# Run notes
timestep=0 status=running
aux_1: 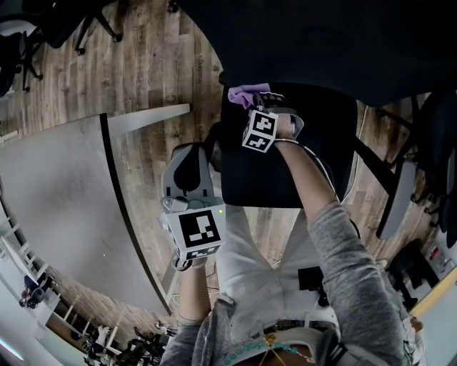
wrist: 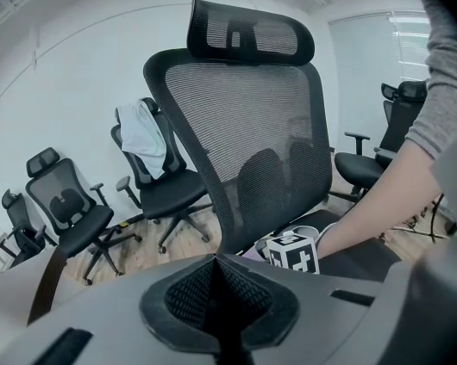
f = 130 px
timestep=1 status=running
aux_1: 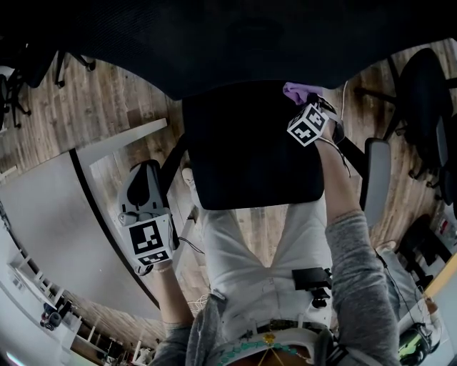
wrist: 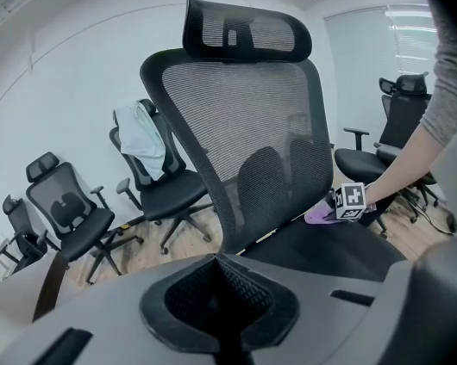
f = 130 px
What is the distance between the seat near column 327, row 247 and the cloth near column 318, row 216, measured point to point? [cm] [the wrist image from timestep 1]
11.3 centimetres
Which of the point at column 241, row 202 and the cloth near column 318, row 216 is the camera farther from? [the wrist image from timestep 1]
the cloth near column 318, row 216
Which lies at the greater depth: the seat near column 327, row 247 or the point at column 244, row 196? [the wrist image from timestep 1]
the seat near column 327, row 247
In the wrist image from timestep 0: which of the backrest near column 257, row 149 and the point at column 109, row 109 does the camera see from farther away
the point at column 109, row 109
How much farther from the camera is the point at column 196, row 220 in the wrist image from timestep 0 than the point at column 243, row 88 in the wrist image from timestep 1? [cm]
85.6 centimetres
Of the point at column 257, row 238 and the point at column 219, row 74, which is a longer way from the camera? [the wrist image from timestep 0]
the point at column 257, row 238
